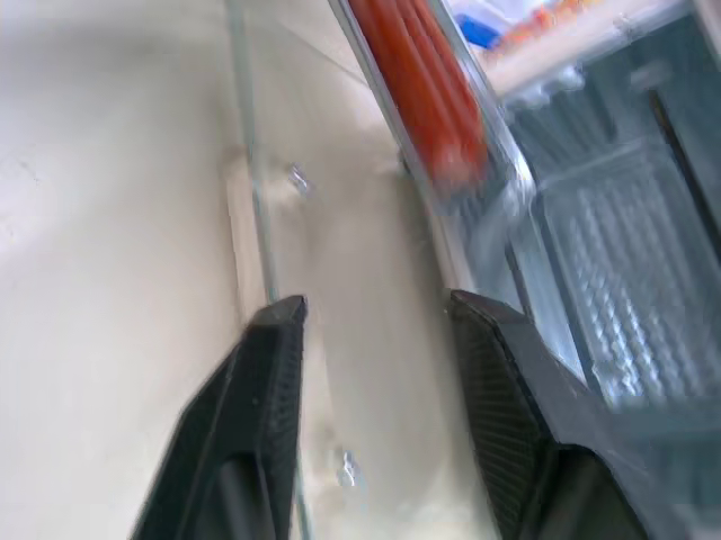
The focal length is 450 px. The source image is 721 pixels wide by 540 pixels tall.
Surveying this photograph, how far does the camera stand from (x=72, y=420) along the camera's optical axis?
129 millimetres

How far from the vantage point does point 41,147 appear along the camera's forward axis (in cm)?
15.5

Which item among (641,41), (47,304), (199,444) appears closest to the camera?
(199,444)

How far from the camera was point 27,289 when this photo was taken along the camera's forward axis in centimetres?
13.5

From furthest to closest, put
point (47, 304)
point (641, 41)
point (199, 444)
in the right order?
point (641, 41), point (47, 304), point (199, 444)

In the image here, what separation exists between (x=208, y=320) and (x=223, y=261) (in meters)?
0.03

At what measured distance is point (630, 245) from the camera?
30.5cm

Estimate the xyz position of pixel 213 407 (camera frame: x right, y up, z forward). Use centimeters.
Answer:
(-2.0, -2.0, 6.3)

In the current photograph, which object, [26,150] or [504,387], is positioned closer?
[504,387]

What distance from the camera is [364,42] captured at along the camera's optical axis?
0.512 feet

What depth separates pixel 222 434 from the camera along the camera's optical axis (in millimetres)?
60

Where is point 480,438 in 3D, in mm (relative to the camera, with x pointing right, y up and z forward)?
(22, -29, 77)

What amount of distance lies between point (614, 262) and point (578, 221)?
0.127 feet

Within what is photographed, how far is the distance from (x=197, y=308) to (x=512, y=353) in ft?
0.45

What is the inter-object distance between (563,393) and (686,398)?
0.28m

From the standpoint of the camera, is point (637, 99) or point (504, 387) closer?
point (504, 387)

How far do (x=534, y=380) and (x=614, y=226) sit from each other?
0.30m

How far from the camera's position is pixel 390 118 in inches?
6.38

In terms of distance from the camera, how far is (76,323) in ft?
0.46

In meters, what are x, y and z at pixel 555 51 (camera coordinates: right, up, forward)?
(0.119, 0.129, 0.260)

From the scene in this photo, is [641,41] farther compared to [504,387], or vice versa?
[641,41]

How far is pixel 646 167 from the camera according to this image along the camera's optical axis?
298 mm

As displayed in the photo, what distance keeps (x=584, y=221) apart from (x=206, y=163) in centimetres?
26.5
